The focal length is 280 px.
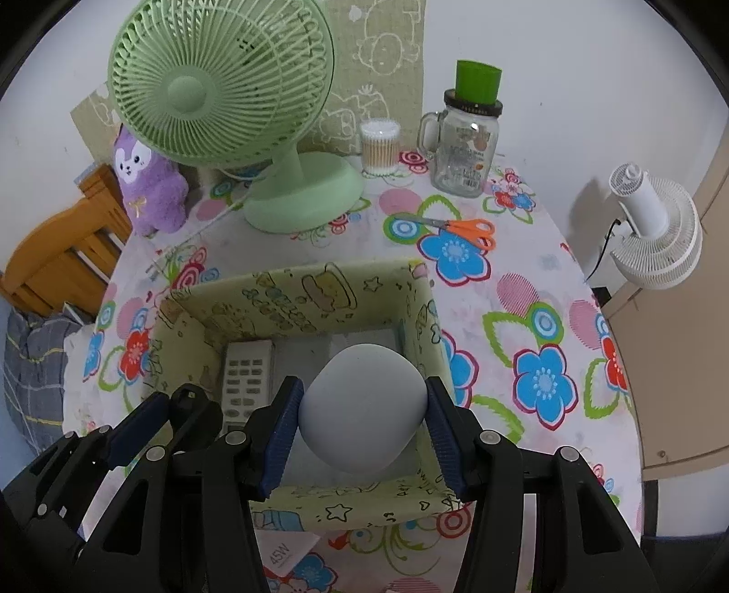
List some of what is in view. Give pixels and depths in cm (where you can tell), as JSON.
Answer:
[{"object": "green desk fan", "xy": [223, 91], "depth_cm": 13.6}, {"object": "cotton swab jar", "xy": [381, 146], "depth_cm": 33.7}, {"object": "box", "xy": [292, 301], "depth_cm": 19.9}, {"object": "green lid", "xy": [478, 83]}, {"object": "white fan", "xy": [652, 228]}, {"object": "purple plush toy", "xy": [151, 187], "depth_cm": 29.4}]

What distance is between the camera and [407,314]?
7.81 inches

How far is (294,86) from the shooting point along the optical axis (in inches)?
5.99

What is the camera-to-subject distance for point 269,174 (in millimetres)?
348

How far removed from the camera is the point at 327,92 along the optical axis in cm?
17.3

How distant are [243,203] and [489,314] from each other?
358 millimetres

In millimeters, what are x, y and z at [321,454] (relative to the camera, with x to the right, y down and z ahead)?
(-17, 58, 104)

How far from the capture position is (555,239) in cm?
30.8

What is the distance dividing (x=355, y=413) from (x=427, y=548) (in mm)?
175

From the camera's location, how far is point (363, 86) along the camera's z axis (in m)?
0.316

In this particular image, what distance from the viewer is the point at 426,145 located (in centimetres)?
32.8

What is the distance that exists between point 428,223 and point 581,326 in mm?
222

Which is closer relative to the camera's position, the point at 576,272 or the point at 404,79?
the point at 576,272

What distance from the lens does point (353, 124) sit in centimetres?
37.3

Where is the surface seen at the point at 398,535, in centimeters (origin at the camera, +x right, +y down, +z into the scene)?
(2.9, 18.0, 17.3)

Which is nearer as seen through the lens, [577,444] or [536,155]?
[577,444]

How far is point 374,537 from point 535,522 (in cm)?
14.4

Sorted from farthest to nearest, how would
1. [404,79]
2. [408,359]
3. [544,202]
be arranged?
[544,202], [404,79], [408,359]
